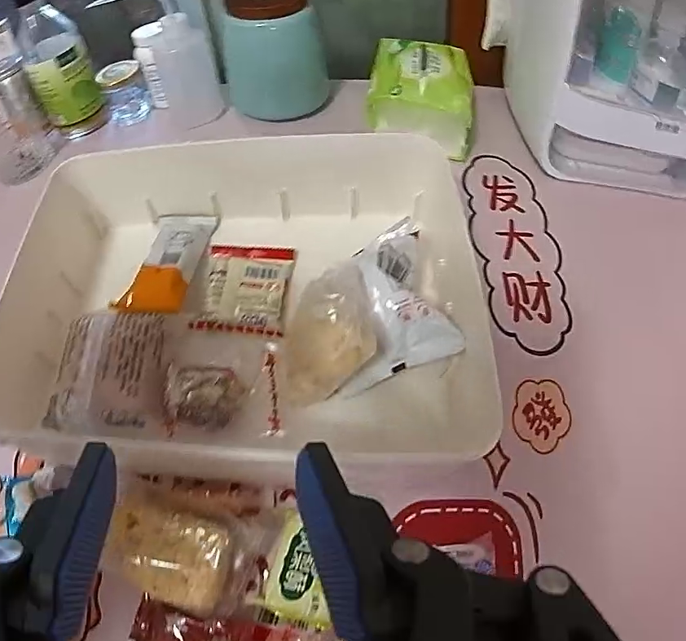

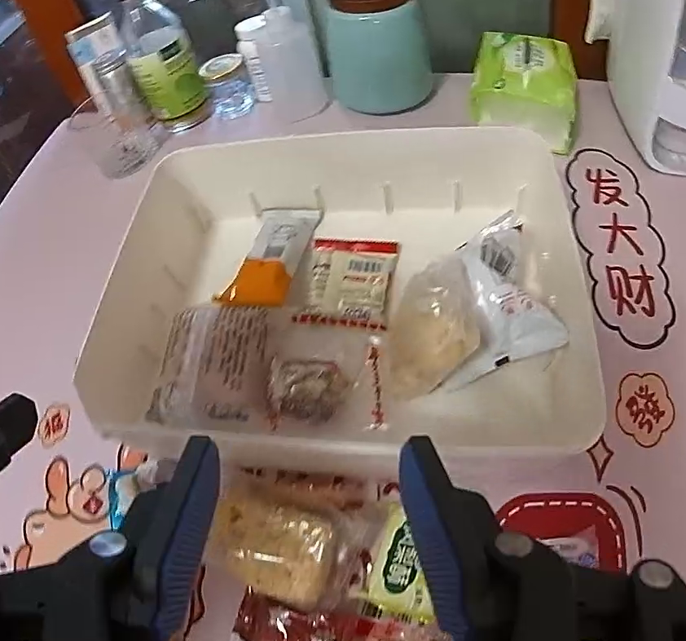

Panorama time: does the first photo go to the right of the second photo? Yes
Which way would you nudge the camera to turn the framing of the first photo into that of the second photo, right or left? Left
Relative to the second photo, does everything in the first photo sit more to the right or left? Left
